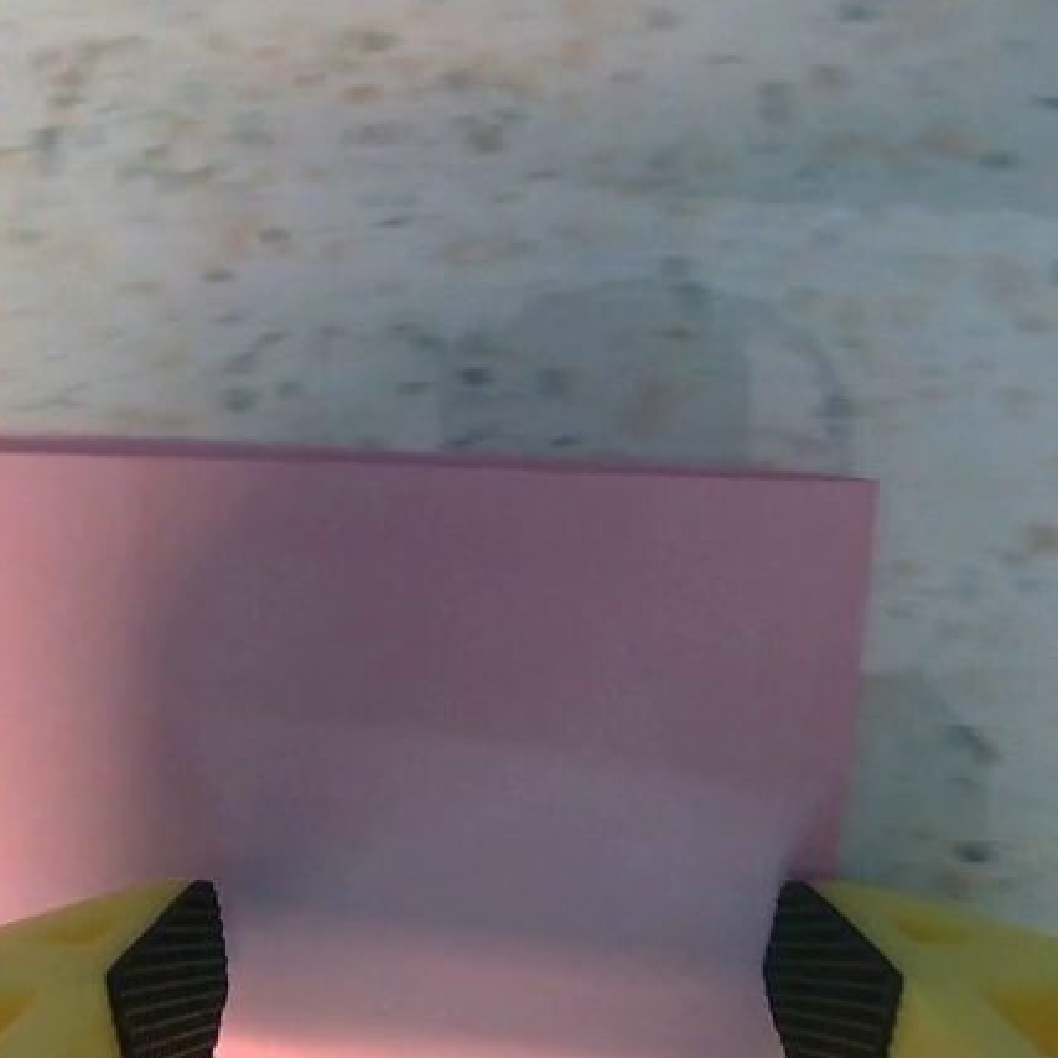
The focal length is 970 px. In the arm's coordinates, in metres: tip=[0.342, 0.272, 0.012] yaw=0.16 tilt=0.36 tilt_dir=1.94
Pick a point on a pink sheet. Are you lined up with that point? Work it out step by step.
Pink sheet: pixel (491, 734)
Where the gripper would land: (502, 920)
Offset right in the picture ≈ -0.001 m
Offset up in the picture ≈ 0.019 m
Picture right, in the arm's axes = (cos(yaw), sin(yaw)) = (cos(0.16), sin(0.16)) = (0.987, 0.159)
Picture up, in the arm's axes = (-sin(yaw), cos(yaw)) = (-0.159, 0.987)
Move = offset right × picture right + offset up × picture up = -0.001 × (0.987, 0.159) + 0.019 × (-0.159, 0.987) = (-0.004, 0.019) m
Target = tip + move = (0.342, 0.272) + (-0.004, 0.019) = (0.338, 0.291) m
Distance to move = √((-0.004)² + 0.019²) = 0.019 m
Lined up (within 0.02 m)? 0.019 < 0.02, so yes
